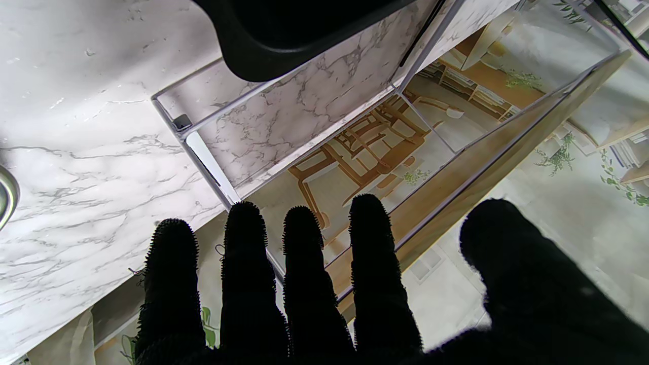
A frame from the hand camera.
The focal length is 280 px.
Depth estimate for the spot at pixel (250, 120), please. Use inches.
11.2 in
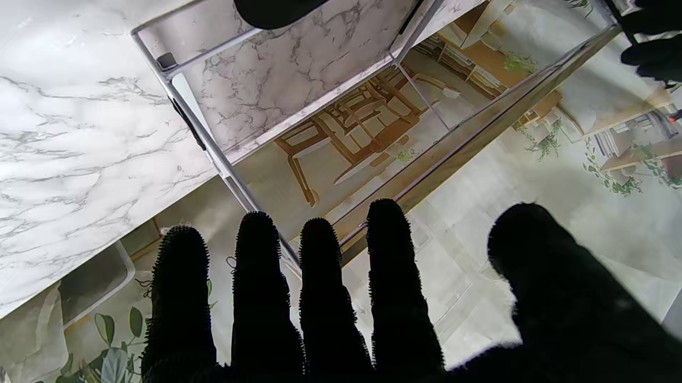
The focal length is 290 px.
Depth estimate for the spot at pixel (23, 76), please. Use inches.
5.8 in
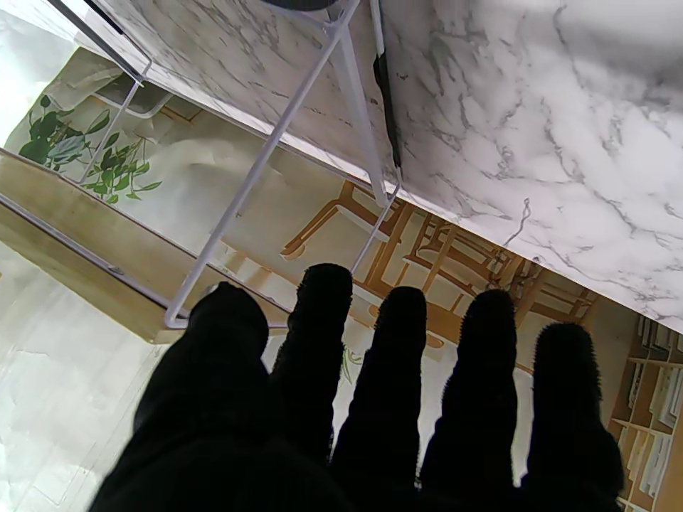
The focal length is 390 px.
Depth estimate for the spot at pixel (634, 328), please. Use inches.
25.8 in
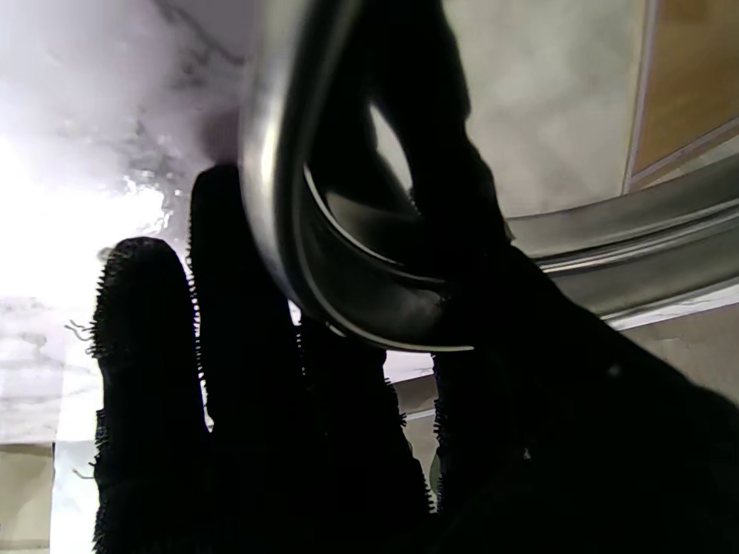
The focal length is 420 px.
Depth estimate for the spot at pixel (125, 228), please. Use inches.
4.5 in
